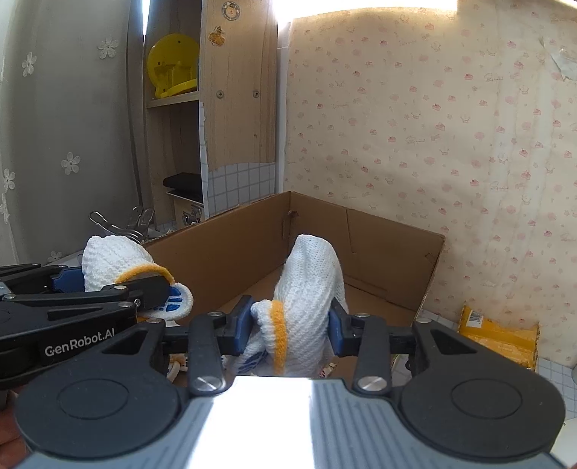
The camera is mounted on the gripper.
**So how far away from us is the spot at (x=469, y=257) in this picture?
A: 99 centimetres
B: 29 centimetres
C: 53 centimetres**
B

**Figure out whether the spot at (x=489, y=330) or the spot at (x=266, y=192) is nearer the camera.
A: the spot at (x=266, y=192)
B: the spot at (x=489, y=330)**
B

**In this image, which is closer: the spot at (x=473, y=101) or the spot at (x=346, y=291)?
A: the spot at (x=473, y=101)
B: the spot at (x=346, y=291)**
A

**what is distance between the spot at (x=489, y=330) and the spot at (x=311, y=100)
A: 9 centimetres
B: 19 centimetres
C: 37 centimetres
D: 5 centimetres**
C

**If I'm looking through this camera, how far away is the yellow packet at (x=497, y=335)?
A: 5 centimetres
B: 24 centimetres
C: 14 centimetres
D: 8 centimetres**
B

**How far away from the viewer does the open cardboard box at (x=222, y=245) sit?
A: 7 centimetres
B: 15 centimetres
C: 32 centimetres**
C

